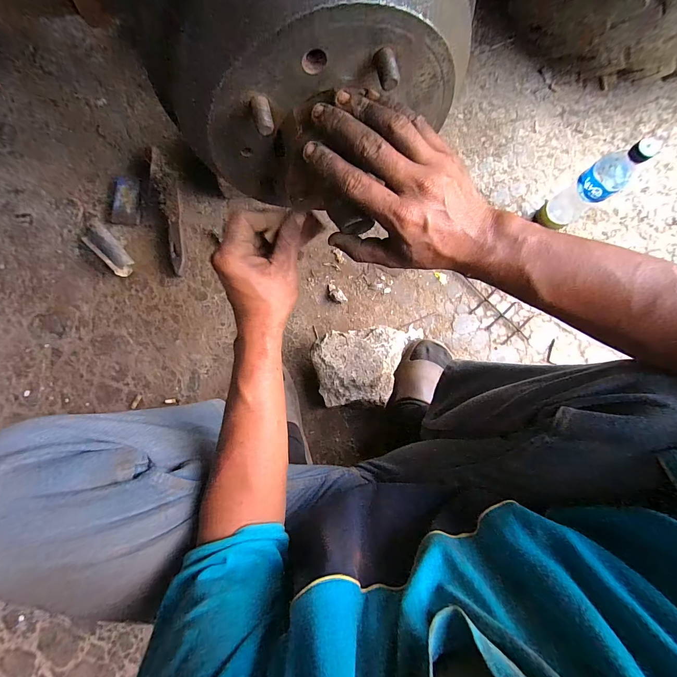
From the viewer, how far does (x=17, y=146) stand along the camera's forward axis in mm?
684

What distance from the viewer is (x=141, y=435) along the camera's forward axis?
0.336 meters

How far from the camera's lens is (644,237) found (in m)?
0.713

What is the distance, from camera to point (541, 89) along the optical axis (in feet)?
2.378

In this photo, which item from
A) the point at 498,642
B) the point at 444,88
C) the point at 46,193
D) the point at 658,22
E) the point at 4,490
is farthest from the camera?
the point at 46,193

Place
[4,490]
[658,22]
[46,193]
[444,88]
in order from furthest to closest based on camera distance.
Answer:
[46,193]
[658,22]
[444,88]
[4,490]

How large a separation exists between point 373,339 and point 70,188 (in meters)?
0.731

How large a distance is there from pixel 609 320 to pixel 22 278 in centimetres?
99.1

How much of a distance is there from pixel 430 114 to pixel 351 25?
0.122m

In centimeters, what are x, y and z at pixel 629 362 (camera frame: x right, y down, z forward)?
(24.8, 2.1, 26.7)

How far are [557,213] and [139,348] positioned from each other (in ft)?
3.031

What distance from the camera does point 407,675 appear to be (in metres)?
0.189

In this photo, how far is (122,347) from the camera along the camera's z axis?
0.684m

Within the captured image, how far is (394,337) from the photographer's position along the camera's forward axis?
2.043 feet

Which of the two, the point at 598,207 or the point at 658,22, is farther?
the point at 598,207

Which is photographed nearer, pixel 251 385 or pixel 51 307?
pixel 251 385

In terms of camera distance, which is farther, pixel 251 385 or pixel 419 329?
pixel 419 329

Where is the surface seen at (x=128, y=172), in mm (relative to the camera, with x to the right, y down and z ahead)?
(-450, -356, 684)

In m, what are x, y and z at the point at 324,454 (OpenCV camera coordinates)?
(-0.030, 0.248, 0.673)

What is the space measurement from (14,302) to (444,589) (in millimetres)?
920

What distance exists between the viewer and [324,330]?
2.311 feet

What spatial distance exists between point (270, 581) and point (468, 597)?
6.35 inches

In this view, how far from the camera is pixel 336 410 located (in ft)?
2.255
